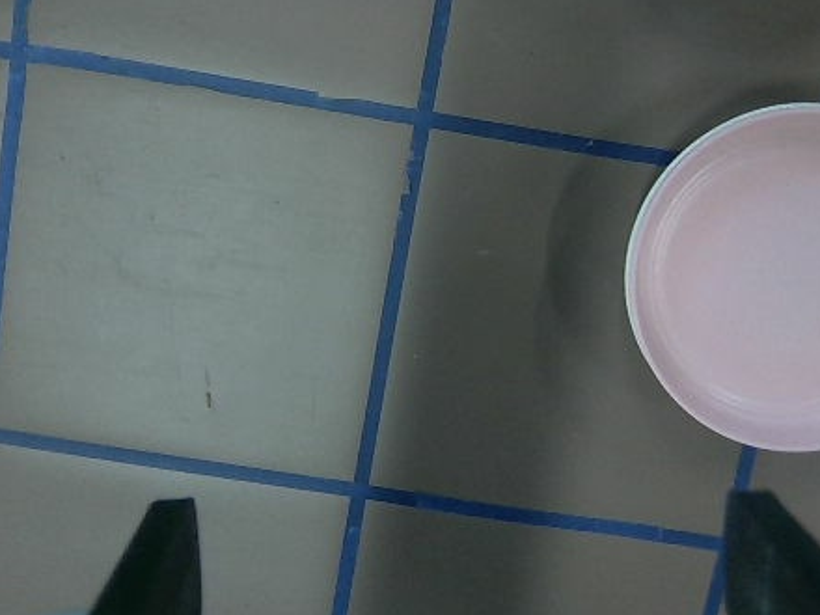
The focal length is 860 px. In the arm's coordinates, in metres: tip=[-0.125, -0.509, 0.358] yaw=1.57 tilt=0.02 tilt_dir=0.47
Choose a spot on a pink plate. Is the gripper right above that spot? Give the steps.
Pink plate: at (800, 267)
Spot straight below the gripper: (404, 225)
Error right in the picture ≈ 0.240 m
Error up in the picture ≈ -0.028 m
Picture right, in the arm's axes = (cos(yaw), sin(yaw)) = (cos(1.57), sin(1.57)) = (0.001, 1.000)
Picture up, in the arm's axes = (-sin(yaw), cos(yaw)) = (-1.000, 0.001)
Move = error right × picture right + error up × picture up = 0.240 × (0.001, 1.000) + (-0.028) × (-1.000, 0.001) = (0.028, 0.240) m
New position = tip + move = (-0.125, -0.509) + (0.028, 0.240) = (-0.097, -0.269) m
Length of the move = √(0.028² + 0.240²) = 0.242 m
Lined up (within 0.02 m)? 0.242 ≥ 0.02, so no
